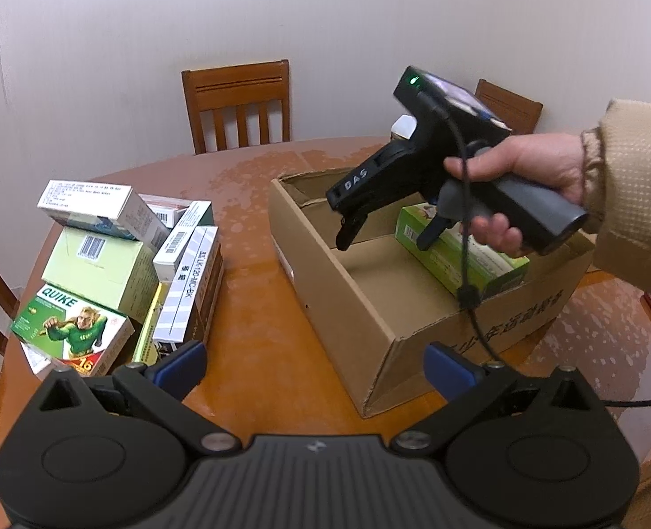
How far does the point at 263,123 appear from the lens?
1.161 meters

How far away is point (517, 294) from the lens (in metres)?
0.226

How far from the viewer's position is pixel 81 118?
882mm

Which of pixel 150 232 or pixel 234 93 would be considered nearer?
pixel 150 232

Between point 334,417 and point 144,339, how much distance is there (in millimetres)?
170

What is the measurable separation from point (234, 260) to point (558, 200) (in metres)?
0.341

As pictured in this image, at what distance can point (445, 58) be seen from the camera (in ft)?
4.057

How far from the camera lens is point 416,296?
36.3cm

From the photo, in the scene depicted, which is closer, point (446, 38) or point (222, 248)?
point (222, 248)

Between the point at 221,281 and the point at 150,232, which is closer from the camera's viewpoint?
the point at 150,232

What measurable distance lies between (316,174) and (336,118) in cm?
106.6

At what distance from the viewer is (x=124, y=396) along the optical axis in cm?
7.6

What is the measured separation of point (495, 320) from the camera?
23.5 centimetres

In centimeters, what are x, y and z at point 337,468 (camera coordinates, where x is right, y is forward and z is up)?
(0.2, 5.0, -3.6)

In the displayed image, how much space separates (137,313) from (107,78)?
1066mm

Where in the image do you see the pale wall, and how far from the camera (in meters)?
(142, 33), 0.796 meters

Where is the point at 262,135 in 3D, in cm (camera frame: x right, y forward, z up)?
(-23.9, 118.6, 49.4)

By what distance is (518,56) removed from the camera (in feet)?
3.527
